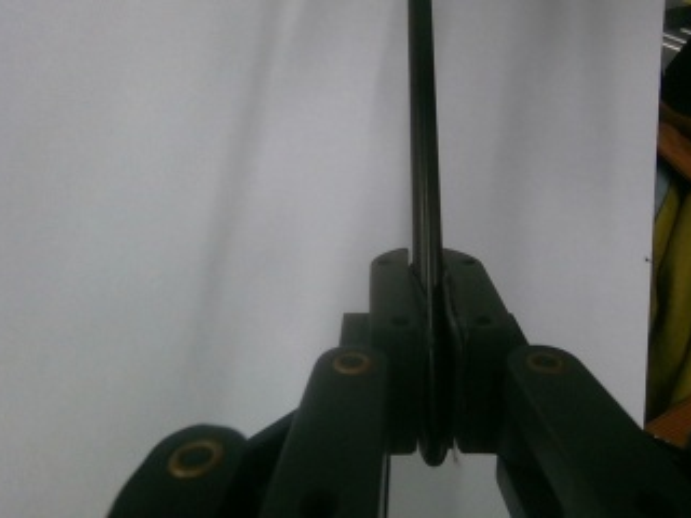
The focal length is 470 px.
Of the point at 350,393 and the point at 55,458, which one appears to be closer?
the point at 350,393

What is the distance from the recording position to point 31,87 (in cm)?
16.6

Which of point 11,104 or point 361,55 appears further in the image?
point 361,55

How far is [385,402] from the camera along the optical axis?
6.2 cm

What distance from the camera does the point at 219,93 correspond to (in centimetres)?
17.7

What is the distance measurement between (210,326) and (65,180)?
6.9 centimetres

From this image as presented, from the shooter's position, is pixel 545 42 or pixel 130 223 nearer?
pixel 130 223

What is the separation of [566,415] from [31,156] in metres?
0.17

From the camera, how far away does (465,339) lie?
0.247 feet

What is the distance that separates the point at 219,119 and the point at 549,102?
0.14m

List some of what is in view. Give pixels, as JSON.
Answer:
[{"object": "brush", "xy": [422, 130]}]

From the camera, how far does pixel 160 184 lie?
0.16 meters

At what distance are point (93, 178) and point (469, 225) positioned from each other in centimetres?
13.3

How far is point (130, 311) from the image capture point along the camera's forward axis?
150 mm

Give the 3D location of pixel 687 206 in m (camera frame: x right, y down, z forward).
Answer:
(0.200, -0.031, 0.258)

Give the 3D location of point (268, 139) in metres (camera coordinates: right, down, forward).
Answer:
(-0.028, -0.044, 0.175)

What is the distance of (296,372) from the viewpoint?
15.3cm

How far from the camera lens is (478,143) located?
0.19 meters
